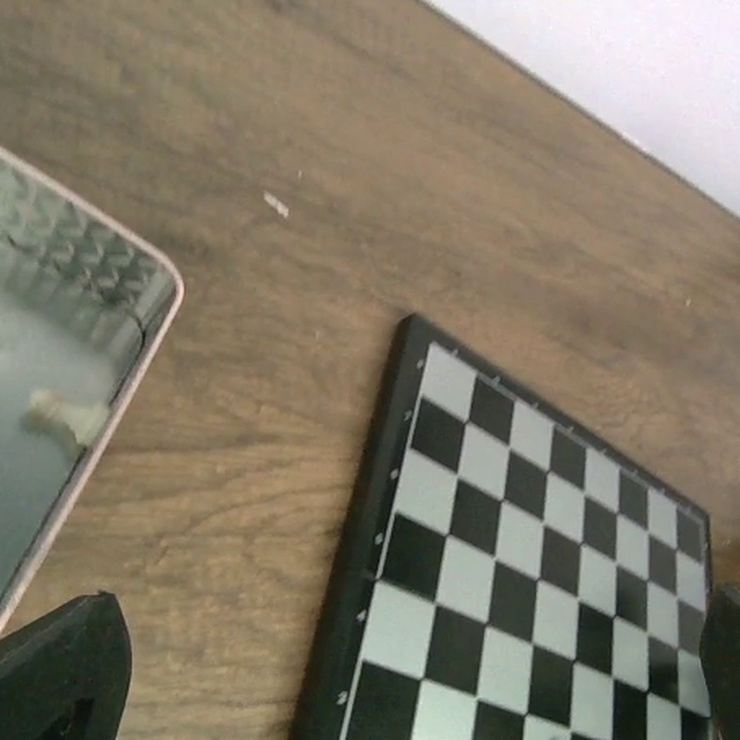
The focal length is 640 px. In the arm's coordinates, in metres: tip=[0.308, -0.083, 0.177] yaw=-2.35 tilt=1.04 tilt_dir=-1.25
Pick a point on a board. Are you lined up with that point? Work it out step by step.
Board: at (515, 607)
Going straight down, the gripper lands at: (116, 670)
Offset right in the image ≈ 0.178 m
Offset up in the image ≈ 0.031 m
Image right, in the arm's axes = (cos(yaw), sin(yaw)) = (cos(-2.35), sin(-2.35)) = (-0.703, -0.711)
Image up, in the arm's axes = (-sin(yaw), cos(yaw)) = (0.711, -0.703)
Move = offset right × image right + offset up × image up = 0.178 × (-0.703, -0.711) + 0.031 × (0.711, -0.703) = (-0.103, -0.148) m
Goal = tip + move = (0.308, -0.083) + (-0.103, -0.148) = (0.205, -0.231) m
Distance to move = √((-0.103)² + (-0.148)²) = 0.180 m
Lined up (within 0.02 m)? 0.180 ≥ 0.02, so no
